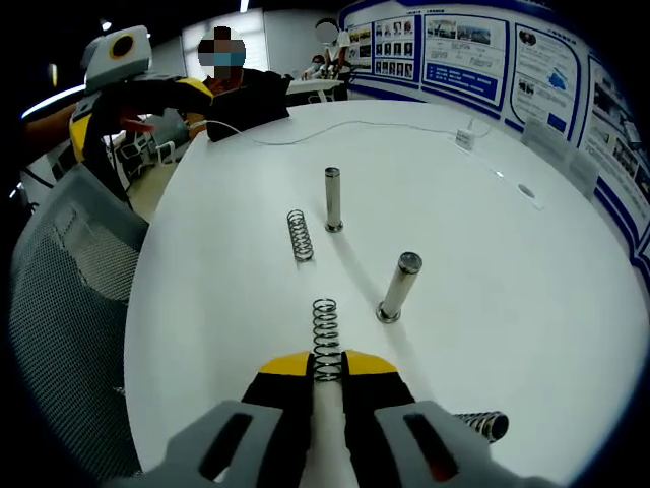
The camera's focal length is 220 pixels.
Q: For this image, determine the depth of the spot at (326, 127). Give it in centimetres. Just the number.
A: 40.8
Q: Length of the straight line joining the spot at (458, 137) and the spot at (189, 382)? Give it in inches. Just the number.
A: 21.6
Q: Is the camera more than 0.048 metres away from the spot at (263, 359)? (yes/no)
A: yes
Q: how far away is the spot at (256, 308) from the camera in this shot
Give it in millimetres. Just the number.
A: 144
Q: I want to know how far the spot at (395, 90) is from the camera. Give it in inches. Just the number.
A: 96.3
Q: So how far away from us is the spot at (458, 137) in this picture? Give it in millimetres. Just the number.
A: 341
